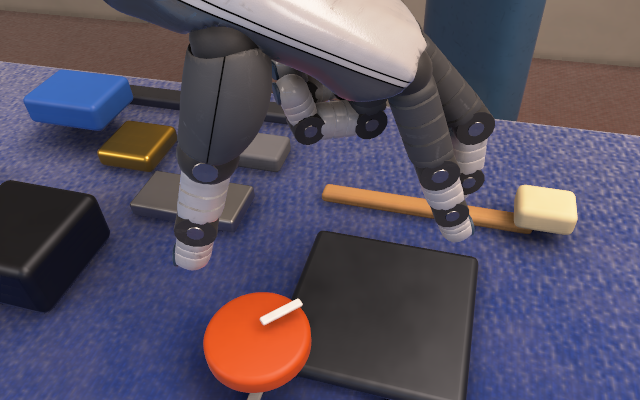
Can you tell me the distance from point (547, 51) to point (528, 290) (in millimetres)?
2027

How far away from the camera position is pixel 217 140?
0.784ft

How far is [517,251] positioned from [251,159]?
251 mm

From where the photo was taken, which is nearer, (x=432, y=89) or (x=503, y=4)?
(x=432, y=89)

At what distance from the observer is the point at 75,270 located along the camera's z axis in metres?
0.41

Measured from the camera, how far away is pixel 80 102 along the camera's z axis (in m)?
0.51

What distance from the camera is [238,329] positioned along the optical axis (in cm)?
32.8

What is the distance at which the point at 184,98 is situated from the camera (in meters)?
0.24

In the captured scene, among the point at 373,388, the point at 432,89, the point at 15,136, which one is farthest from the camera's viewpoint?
the point at 15,136

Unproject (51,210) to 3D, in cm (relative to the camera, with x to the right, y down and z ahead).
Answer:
(-20.7, 0.8, 41.1)

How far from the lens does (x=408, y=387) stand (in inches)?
13.04

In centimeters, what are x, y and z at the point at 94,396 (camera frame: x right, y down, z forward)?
(-14.7, 12.8, 34.8)

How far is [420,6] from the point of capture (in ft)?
7.14

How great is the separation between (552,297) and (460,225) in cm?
12.6

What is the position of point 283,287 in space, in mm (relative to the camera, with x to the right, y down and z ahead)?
(-28, 67, 409)

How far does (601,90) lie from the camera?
198.0 cm

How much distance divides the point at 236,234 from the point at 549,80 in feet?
6.30

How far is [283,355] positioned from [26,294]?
200 mm

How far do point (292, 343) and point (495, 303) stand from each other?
0.16m

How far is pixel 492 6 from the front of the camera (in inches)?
39.97

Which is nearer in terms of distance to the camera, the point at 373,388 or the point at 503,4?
the point at 373,388

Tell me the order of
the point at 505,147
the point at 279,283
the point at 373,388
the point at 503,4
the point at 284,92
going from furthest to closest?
the point at 503,4
the point at 505,147
the point at 279,283
the point at 373,388
the point at 284,92
